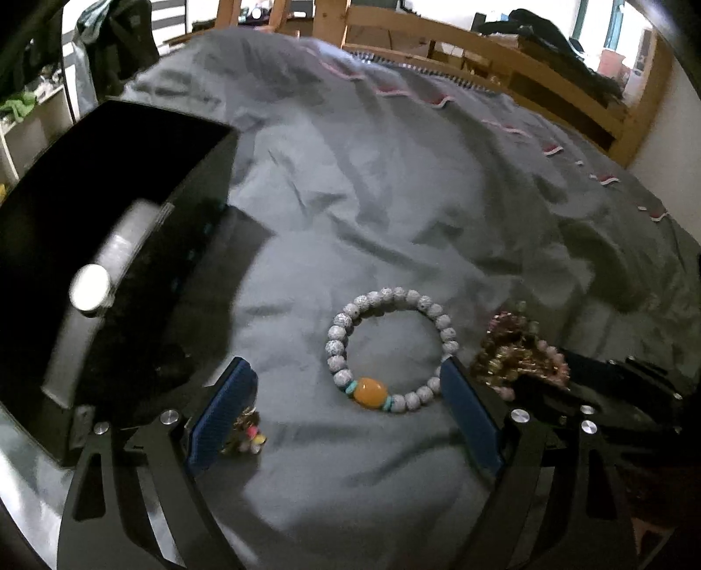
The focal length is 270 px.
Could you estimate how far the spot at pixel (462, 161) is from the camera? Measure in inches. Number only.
8.6

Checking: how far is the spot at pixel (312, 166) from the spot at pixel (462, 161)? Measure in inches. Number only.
5.6

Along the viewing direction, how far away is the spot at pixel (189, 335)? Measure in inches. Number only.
4.7

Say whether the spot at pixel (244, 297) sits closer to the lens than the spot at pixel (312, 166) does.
Yes.

